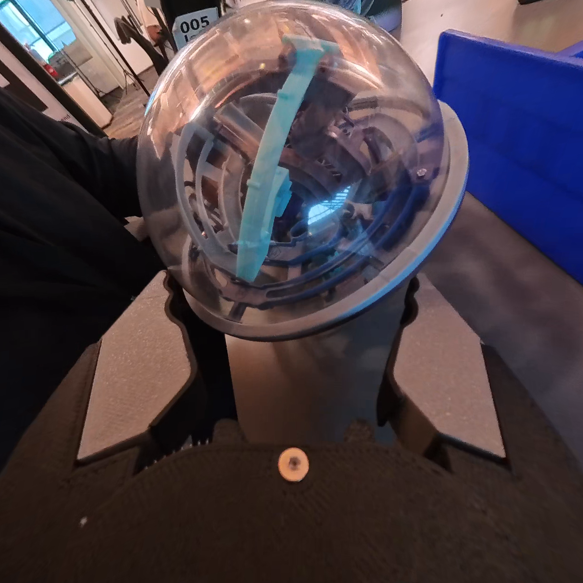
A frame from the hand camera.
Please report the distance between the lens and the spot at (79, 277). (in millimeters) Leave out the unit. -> 250
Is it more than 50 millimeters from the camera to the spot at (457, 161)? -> Yes.
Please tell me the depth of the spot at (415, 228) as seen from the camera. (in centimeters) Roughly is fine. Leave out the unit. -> 9
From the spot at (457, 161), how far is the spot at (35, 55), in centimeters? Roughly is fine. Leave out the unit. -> 639
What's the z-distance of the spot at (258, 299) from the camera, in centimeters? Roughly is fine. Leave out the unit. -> 10
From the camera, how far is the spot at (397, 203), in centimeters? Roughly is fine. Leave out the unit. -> 9
